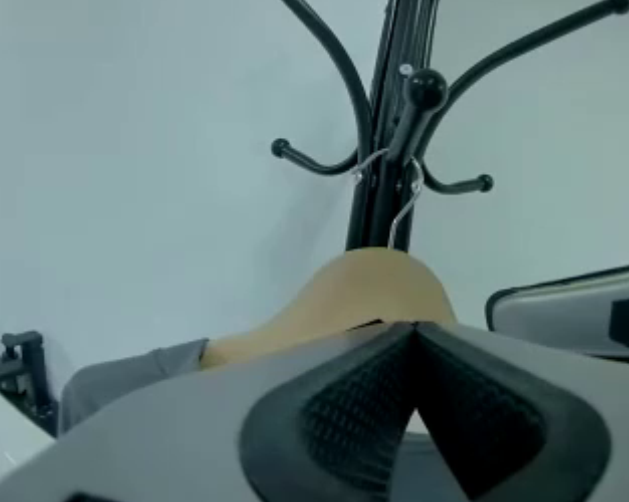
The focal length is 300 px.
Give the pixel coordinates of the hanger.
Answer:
(360, 286)

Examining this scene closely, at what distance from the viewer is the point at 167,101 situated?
1.944 ft

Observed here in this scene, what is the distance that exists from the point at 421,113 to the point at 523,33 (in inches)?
33.94

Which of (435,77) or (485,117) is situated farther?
(485,117)

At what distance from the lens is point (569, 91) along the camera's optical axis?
0.553m

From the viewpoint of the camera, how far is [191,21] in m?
0.577

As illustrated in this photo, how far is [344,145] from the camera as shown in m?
0.511

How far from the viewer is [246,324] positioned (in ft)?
1.881

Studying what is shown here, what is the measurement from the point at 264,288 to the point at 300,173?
0.210 m

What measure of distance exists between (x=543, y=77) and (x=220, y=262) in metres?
0.911

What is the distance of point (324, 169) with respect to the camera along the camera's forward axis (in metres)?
0.308

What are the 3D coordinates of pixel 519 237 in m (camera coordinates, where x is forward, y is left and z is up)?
(0.621, -0.485, 0.014)

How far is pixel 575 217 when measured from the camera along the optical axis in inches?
22.99

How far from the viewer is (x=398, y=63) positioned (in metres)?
0.226

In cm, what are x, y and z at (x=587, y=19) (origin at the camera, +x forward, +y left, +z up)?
(12.3, -20.0, 17.5)

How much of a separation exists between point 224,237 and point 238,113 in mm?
234

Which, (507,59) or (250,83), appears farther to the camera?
(250,83)

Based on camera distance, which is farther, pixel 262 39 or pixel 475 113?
pixel 475 113
